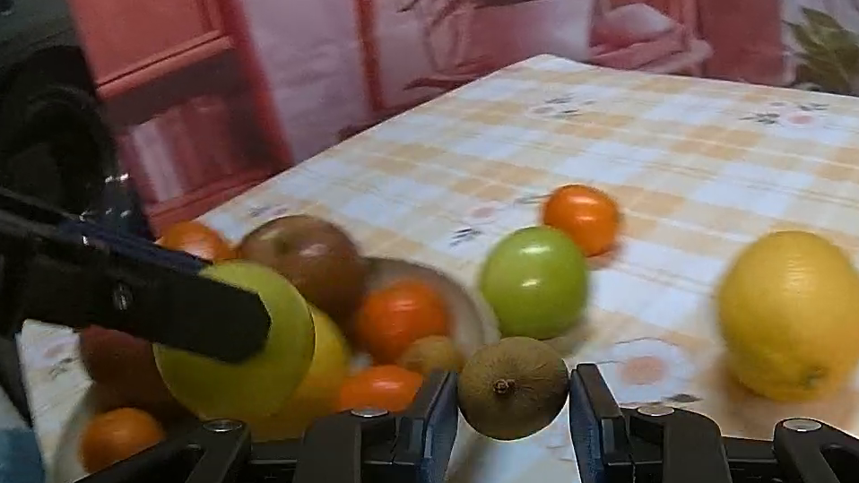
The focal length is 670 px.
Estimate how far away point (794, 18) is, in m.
0.80
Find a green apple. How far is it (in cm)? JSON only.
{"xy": [535, 271], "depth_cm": 26.3}
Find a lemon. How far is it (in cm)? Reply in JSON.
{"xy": [794, 320], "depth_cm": 19.1}
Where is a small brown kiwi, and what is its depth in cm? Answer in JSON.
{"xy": [510, 381], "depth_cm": 13.9}
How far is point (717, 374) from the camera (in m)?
0.24
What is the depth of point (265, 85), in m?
0.72
